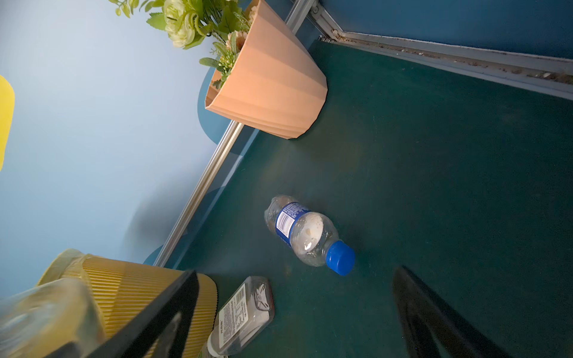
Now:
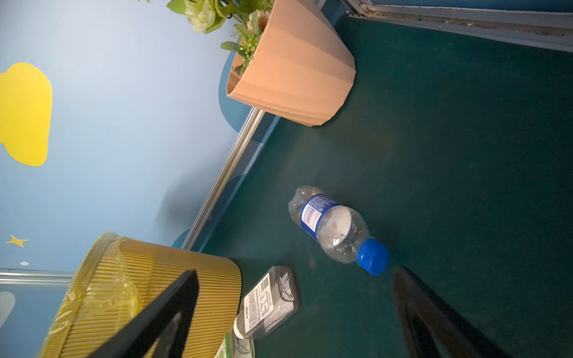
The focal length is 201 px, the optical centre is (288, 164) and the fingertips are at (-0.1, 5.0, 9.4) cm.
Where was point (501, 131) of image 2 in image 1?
[443, 143]
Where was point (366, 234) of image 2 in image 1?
[335, 237]
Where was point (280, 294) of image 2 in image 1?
[256, 304]
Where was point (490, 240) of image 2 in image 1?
[436, 237]
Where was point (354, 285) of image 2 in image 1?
[325, 288]
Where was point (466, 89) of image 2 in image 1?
[417, 108]
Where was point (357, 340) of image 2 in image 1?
[328, 341]
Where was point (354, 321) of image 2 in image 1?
[325, 323]
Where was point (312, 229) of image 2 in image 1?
[286, 235]
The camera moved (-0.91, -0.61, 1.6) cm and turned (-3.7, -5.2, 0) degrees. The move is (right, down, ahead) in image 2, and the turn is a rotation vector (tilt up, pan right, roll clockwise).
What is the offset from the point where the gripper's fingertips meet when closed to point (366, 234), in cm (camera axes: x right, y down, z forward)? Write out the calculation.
In image 1: (335, 237)
Lens distortion: small, but non-square pixels can throw off triangulation
Estimated depth ≈ 22.6 cm
Right of the camera ≈ 8.7 cm
Down from the camera ≈ 7.4 cm
Offset = (right, down, depth) - fingertips = (8.7, 7.4, 22.6) - (-0.1, 5.0, 9.4) = (8.8, 2.4, 13.2) cm
If I closed now, would that point be between the fingertips? no
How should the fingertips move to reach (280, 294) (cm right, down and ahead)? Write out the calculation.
In image 1: (256, 304)
Lens distortion: small
Without the rotation = (256, 304) rotated by (3.7, 5.2, 0) degrees = (275, 284)
Parallax in y = 284 - 294 = -10 px
Pixels from centre = 284 - 164 = 120 px
Depth = (focal length * move down - pixels from centre * move ahead) / parallax = (201 * (-0.61) - 120 * 1.6) / (-10) = (-122.61 - 192) / (-10) = -314.61 / (-10) = 31.5 cm
Right of the camera ≈ -1.2 cm
Down from the camera ≈ 19.2 cm
Offset = (right, down, depth) - fingertips = (-1.2, 19.2, 31.5) - (-0.1, 5.0, 9.4) = (-1.1, 14.2, 22.1) cm
If I closed now, would that point be between the fingertips? no
